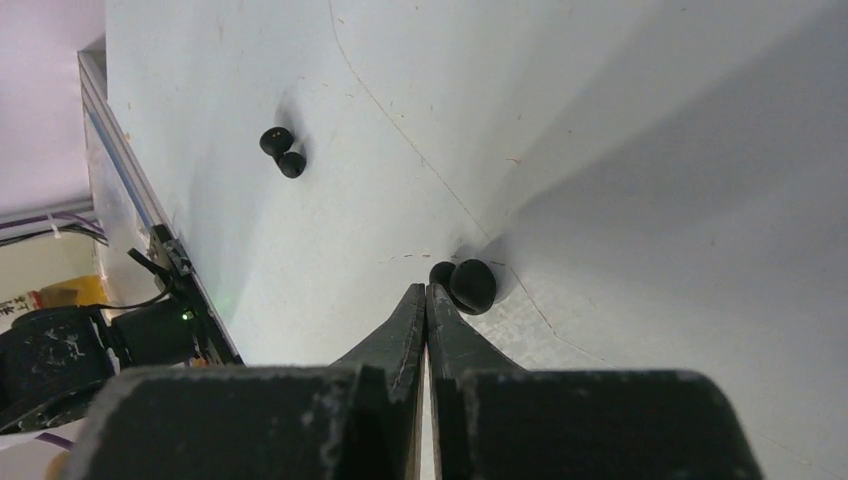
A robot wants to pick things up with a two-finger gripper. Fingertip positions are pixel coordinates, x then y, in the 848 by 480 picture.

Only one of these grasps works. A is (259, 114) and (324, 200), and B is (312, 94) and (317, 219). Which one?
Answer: A

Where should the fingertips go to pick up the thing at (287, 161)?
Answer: [[276, 168], [304, 137]]

